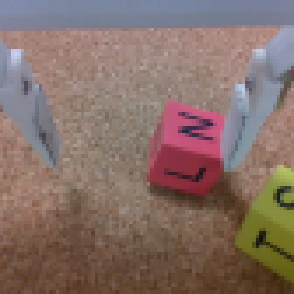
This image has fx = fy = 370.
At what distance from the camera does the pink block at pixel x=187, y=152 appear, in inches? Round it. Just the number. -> 7
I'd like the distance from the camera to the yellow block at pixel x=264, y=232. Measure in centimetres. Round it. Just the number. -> 17
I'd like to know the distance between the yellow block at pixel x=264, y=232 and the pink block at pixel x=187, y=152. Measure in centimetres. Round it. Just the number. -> 5
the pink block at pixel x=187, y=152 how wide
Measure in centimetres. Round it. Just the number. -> 3
